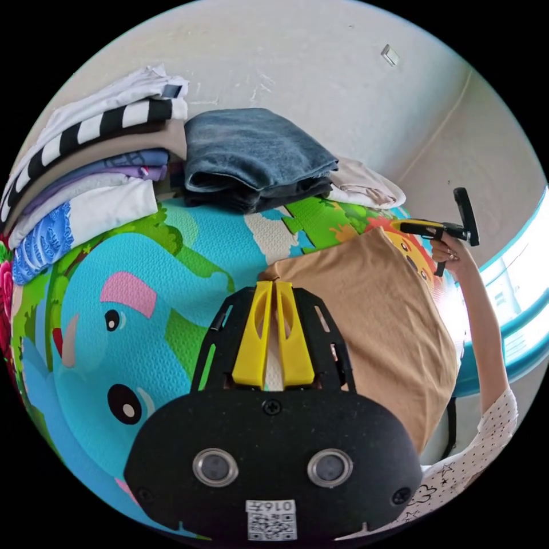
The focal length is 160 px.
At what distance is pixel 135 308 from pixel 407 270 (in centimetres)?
57.0

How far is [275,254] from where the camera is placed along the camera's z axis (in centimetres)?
27.6

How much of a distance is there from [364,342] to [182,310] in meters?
0.276

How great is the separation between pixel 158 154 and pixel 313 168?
30.1 cm

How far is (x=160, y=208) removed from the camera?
0.839 feet

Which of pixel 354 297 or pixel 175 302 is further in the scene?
pixel 354 297

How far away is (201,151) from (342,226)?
0.357 metres

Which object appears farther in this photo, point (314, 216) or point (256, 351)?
point (314, 216)

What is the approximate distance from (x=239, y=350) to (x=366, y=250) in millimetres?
372

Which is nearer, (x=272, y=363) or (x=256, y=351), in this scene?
(x=256, y=351)

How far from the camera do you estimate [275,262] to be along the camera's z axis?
25.6 cm

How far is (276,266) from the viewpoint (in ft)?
0.826

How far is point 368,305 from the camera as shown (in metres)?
0.269

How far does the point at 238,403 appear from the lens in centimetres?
4.6

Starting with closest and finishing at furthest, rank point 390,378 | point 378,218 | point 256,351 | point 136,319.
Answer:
point 256,351 → point 136,319 → point 390,378 → point 378,218

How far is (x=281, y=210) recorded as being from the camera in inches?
13.44

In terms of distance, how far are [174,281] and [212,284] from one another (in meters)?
0.057

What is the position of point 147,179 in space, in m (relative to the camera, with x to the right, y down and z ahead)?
(-0.234, -0.183, 0.205)

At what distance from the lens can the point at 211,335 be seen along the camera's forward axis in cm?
7.8

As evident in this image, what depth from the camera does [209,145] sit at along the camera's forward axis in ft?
0.755

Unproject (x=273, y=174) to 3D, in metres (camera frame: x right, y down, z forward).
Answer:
(-0.004, -0.180, 0.241)

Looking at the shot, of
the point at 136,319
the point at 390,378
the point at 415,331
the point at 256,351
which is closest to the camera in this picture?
the point at 256,351

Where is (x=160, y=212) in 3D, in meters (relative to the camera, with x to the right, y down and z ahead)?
(-0.224, -0.131, 0.251)
